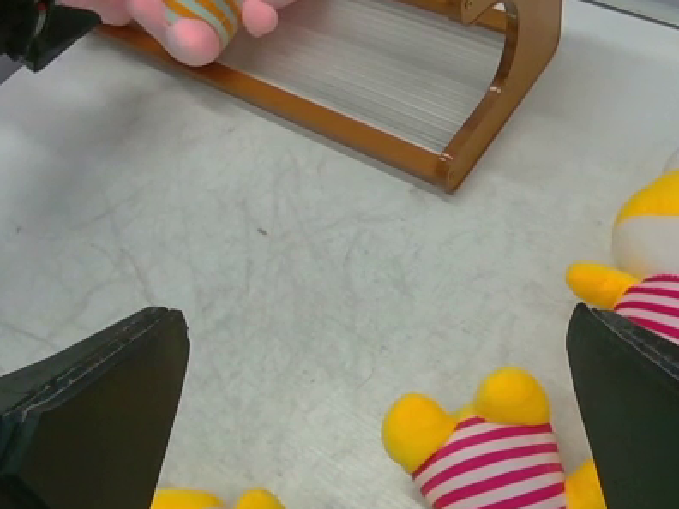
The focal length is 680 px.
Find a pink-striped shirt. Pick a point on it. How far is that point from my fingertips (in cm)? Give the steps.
Where the fingertips would meet: pixel (363, 312), depth ≈ 14.9 cm
Pink-striped shirt: pixel (492, 485), depth ≈ 34.8 cm
Ahead = object depth - fingertip depth = 34.8 - 14.9 = 19.9 cm
Right of the fingertips ≈ 6.3 cm
Down from the fingertips ≈ 11.5 cm
Straight-line distance = sqrt(ahead^2 + right^2 + down^2) = sqrt(19.9^2 + 6.3^2 + 11.5^2) = 23.8 cm
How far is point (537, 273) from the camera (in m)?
0.48
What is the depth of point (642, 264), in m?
0.41
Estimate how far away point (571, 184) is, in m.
0.52
